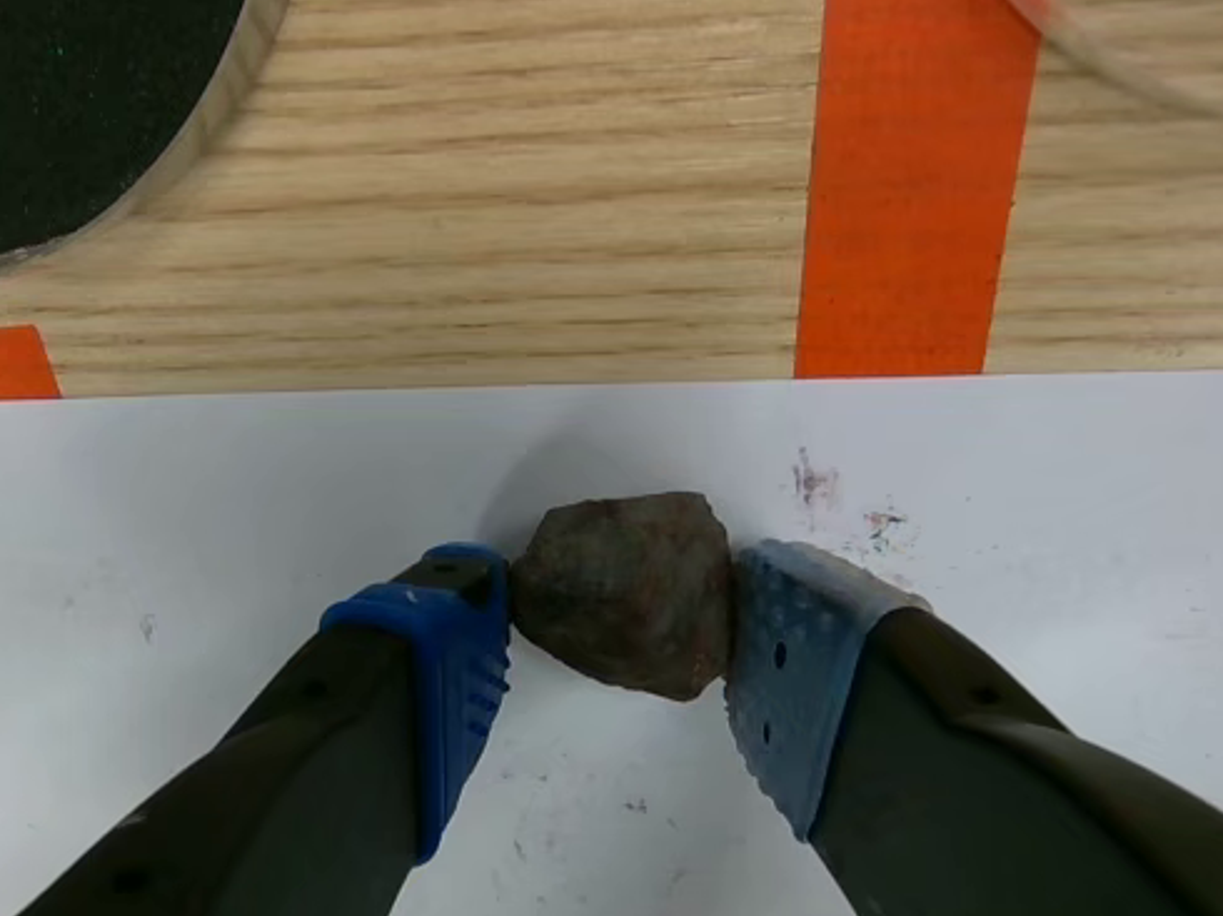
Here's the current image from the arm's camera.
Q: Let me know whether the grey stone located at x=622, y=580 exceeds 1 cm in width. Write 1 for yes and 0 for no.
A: 1
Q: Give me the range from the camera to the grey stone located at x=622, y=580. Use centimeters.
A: 12.2
